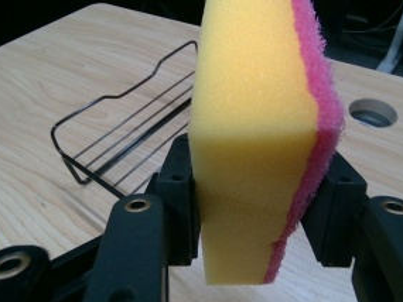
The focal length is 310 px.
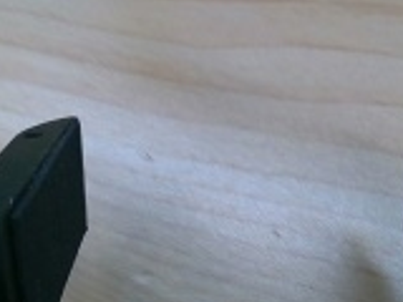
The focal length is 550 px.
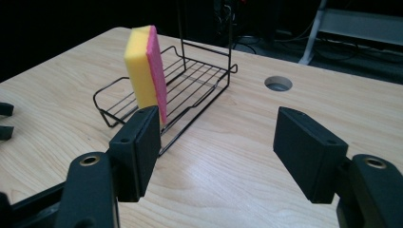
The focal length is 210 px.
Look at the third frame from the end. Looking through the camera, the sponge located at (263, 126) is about 2.5 inches away.
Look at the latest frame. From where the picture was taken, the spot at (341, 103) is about 13.2 inches away.
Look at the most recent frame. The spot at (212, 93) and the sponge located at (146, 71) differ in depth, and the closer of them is the sponge located at (146, 71).
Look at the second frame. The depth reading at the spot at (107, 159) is 5.0 inches.
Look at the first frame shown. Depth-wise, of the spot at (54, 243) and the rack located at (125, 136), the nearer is the spot at (54, 243).
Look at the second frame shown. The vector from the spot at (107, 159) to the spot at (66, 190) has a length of 1.5 inches.
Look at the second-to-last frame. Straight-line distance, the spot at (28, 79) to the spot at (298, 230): 3.0 inches.
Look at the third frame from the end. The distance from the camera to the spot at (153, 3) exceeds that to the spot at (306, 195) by 54.3 inches.
